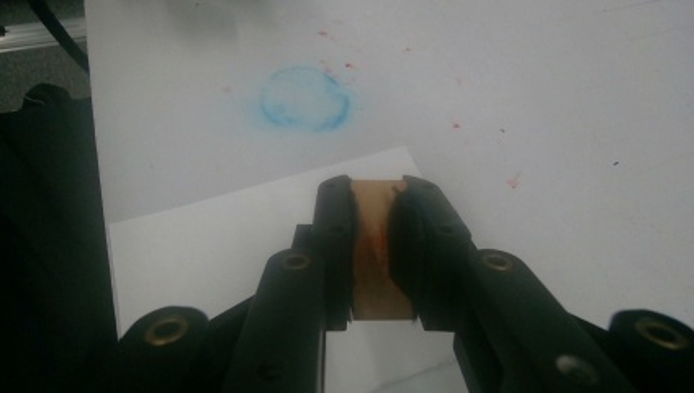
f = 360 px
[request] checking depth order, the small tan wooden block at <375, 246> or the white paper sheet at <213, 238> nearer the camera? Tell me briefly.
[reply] The small tan wooden block is closer.
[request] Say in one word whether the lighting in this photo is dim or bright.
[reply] Dim
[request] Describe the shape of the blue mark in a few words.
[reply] A rough oval ring
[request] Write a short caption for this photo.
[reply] Black gripper holding a wooden block
